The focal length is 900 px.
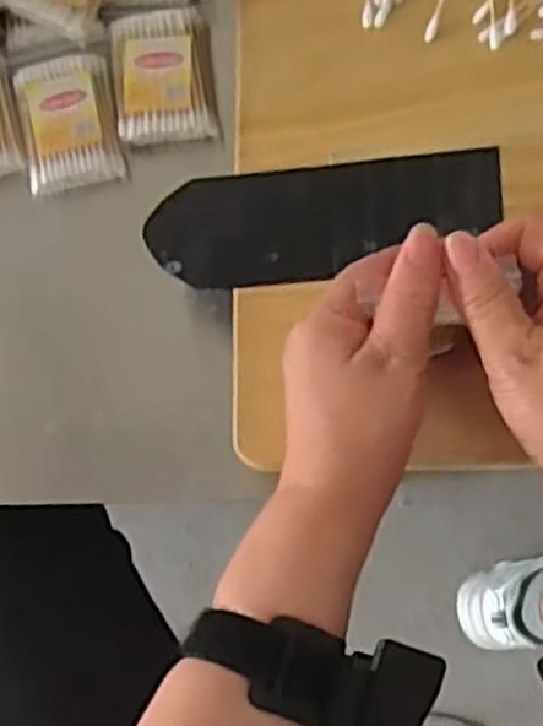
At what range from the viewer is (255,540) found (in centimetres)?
35.3

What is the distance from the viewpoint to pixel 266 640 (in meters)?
0.325

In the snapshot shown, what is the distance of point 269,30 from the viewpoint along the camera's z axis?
487 millimetres

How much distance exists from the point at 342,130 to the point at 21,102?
0.654ft

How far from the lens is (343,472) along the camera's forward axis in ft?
1.157

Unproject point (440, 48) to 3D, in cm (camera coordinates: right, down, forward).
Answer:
(8.6, -15.8, 47.4)

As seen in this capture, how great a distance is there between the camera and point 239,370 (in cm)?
45.9

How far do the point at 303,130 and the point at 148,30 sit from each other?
0.419 ft

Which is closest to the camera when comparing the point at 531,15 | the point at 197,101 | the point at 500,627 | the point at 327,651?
the point at 327,651

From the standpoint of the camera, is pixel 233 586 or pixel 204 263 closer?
pixel 233 586

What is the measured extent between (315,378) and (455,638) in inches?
23.34

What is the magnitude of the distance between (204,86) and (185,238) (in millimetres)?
113

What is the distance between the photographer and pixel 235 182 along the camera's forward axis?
0.479 meters

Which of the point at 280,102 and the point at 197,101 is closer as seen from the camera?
the point at 280,102

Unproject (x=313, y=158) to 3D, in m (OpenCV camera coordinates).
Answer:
(0.021, -0.104, 0.476)

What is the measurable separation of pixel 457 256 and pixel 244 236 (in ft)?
0.449

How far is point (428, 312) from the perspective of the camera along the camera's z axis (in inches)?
14.46

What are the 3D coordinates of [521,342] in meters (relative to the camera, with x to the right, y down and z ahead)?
(0.098, -0.007, 0.355)

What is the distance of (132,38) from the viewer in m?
0.536

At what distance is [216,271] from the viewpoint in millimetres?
472

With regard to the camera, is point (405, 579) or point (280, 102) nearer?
point (280, 102)

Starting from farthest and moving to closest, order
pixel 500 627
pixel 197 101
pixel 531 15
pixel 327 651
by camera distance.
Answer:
1. pixel 500 627
2. pixel 197 101
3. pixel 531 15
4. pixel 327 651

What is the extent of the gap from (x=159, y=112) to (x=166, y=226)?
88 millimetres
